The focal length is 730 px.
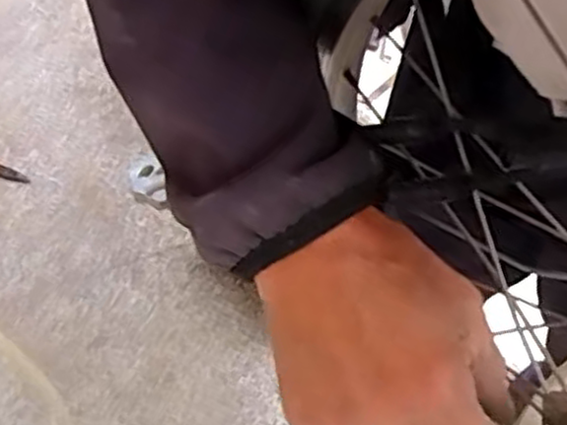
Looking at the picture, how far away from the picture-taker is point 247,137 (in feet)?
0.931

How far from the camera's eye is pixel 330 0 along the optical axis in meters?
0.323

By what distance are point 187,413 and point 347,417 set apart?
0.917 metres

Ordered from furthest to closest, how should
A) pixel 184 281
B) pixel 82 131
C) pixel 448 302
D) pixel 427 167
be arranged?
pixel 82 131 > pixel 184 281 > pixel 427 167 > pixel 448 302

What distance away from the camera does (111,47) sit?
0.325m

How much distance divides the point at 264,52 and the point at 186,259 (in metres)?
1.050

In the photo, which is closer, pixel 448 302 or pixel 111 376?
pixel 448 302

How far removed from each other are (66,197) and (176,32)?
1186 mm

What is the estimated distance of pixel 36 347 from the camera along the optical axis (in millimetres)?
1195

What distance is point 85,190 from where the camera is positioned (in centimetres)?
141.3

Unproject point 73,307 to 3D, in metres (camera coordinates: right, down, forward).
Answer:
(-0.367, 0.165, 1.251)

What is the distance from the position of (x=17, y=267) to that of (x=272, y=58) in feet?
3.716

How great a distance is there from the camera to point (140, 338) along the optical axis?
1223 millimetres

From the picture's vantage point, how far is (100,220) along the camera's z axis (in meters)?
1.368

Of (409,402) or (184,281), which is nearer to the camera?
(409,402)

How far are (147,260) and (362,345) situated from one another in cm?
107.6

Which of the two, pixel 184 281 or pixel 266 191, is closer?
pixel 266 191

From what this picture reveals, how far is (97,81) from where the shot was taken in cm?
156.7

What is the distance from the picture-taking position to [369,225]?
0.290 m

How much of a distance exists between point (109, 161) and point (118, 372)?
1.507 feet

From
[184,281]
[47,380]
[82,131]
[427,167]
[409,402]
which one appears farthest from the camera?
[82,131]

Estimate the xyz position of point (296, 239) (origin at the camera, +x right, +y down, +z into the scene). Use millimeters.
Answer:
(4, 10, 282)

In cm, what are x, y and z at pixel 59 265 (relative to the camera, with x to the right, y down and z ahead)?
(-41.0, 9.7, 130.8)
